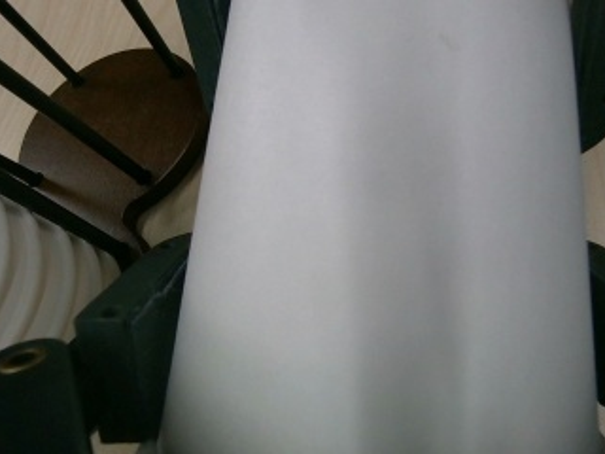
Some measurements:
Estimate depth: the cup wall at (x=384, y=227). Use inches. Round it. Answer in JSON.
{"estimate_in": 2}

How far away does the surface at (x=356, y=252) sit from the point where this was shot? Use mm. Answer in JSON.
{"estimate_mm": 52}

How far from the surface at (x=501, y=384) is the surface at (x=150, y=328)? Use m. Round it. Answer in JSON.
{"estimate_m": 0.05}

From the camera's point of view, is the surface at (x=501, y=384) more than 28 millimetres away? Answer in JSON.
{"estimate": true}

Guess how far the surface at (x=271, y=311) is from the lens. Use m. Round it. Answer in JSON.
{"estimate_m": 0.05}

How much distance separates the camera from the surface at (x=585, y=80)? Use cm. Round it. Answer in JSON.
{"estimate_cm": 6}

